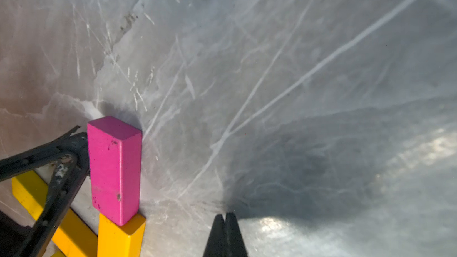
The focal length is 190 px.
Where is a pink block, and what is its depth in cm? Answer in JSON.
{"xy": [114, 138], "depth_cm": 10.4}
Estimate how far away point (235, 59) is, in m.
0.08
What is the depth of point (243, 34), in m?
0.08
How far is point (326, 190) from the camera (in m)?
0.08
